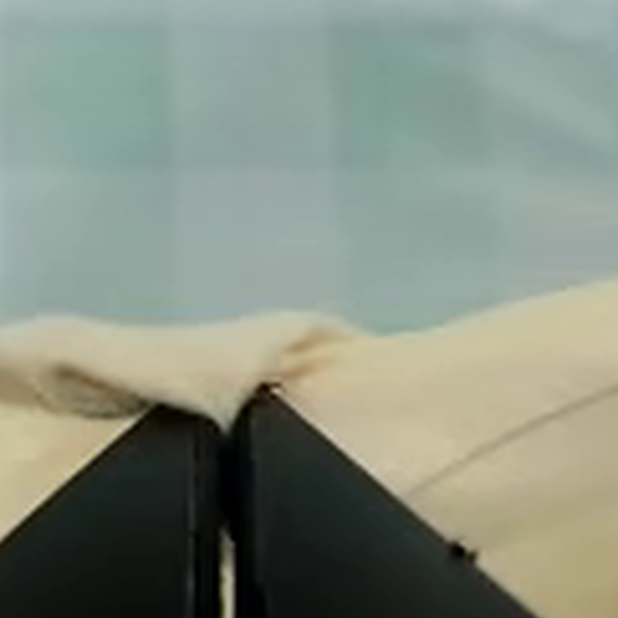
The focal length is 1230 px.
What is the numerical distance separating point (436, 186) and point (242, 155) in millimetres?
48

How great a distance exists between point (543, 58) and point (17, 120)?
0.435 feet

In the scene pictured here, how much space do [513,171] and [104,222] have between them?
0.10 meters

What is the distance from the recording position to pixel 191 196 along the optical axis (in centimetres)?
28.2

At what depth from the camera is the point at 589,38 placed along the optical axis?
0.32 m

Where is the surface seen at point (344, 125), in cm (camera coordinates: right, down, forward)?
(0.9, -4.4, 29.5)

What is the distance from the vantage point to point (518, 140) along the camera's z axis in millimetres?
305

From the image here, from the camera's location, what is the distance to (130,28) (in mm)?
289

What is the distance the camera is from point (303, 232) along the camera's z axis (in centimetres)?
28.6

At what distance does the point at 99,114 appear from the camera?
282mm

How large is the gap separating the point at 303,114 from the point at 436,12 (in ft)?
0.15

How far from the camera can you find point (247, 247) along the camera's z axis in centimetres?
28.2

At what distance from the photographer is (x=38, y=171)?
276mm

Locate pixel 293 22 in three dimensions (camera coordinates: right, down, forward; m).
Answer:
(-0.004, -0.070, 0.299)

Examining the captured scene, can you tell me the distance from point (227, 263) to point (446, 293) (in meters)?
0.05

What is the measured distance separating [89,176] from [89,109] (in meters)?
0.02

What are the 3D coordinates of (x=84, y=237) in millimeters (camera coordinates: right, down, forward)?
(-51, -16, 274)

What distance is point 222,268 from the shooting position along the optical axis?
279mm
